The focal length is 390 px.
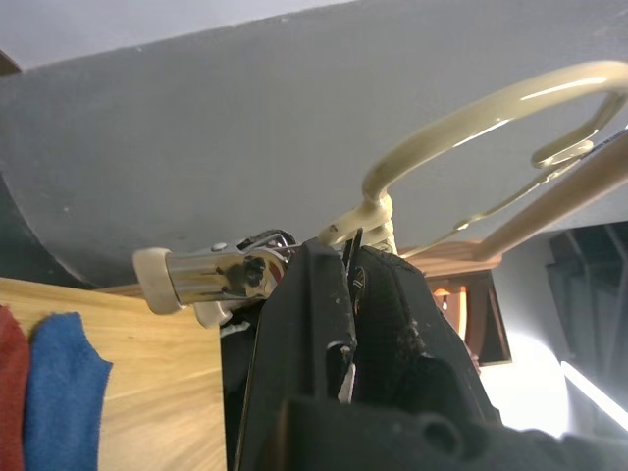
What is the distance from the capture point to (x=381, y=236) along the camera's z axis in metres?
0.106

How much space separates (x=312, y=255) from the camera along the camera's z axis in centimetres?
8.1

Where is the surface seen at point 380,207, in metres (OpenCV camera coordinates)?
(0.017, -0.007, 0.102)

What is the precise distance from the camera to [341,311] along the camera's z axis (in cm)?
6.8

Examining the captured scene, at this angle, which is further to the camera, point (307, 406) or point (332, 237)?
point (332, 237)

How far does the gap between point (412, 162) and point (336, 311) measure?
0.039 metres

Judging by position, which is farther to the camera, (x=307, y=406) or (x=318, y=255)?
(x=318, y=255)

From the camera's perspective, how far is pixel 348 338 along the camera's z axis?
0.064 metres

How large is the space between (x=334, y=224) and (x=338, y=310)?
0.042 metres

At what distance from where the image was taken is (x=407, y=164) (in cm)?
8.6

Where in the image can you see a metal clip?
[211,276]

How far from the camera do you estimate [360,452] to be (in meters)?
0.049

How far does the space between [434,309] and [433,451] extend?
0.089ft

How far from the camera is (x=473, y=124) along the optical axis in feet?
0.246

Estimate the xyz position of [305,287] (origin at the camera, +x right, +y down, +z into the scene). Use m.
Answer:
(-0.002, 0.010, 0.072)

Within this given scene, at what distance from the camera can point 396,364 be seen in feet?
0.214

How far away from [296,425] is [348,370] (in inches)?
0.83
